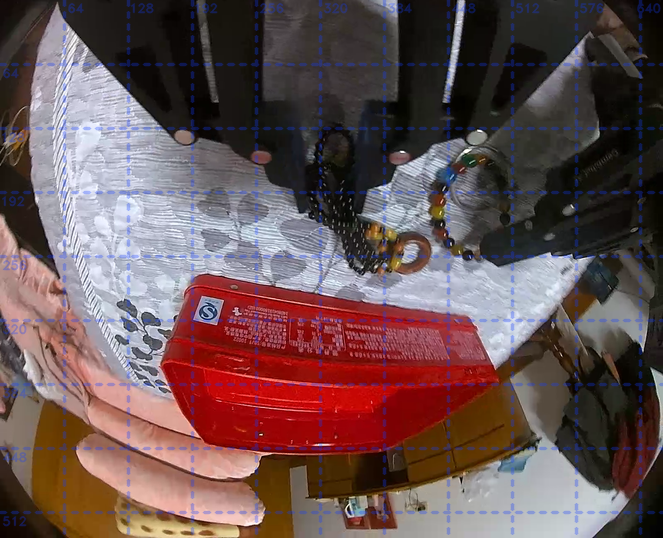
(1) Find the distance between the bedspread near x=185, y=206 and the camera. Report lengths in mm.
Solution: 125 millimetres.
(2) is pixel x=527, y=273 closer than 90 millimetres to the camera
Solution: Nope.
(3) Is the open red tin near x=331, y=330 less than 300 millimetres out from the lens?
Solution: Yep.
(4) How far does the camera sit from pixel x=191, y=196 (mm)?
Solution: 122 millimetres.
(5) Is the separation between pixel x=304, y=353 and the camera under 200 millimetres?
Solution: Yep.
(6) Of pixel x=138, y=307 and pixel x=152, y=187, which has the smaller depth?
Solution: Pixel x=152, y=187.
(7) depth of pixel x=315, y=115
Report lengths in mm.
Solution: 105 millimetres.
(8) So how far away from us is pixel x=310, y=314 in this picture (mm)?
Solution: 158 millimetres.
